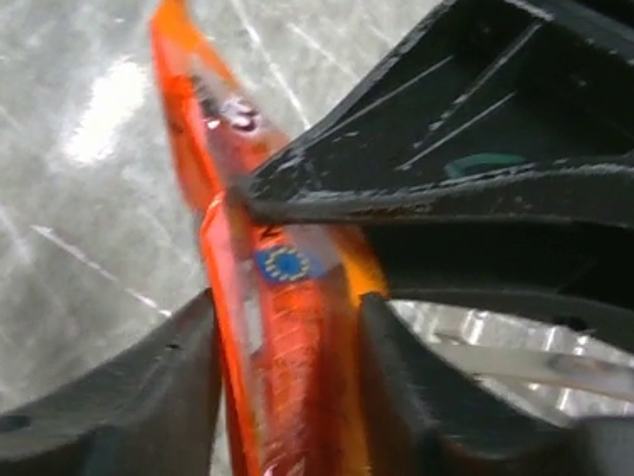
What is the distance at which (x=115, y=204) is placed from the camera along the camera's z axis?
14.47 inches

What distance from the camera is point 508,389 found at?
57.9cm

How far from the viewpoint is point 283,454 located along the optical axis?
4.84 inches

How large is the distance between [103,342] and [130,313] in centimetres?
2.1

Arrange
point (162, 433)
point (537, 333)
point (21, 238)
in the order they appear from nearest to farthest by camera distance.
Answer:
point (162, 433) < point (21, 238) < point (537, 333)

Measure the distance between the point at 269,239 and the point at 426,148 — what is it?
4.1 centimetres

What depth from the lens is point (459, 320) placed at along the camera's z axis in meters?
0.539

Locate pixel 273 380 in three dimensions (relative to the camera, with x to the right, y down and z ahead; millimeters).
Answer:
(-9, 28, 130)

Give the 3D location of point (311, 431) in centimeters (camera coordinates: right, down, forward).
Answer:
(-0.1, 3.7, 12.9)

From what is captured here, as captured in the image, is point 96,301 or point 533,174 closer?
point 533,174

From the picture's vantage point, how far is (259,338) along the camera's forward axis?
134 millimetres

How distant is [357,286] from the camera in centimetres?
15.9

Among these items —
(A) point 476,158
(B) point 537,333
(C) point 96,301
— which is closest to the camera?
(A) point 476,158

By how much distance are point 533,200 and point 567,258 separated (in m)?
0.035

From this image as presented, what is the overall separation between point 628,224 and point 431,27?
67 millimetres

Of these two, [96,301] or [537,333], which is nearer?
[96,301]

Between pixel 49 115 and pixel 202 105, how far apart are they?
0.701 ft

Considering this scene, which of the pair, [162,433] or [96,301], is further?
[96,301]

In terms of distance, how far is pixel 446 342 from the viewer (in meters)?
0.524

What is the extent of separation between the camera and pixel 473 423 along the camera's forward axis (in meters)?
0.076

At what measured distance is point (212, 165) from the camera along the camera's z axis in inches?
6.15

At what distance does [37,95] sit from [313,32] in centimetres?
20.1

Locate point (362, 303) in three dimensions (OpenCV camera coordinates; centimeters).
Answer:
(0.9, 1.3, 13.4)
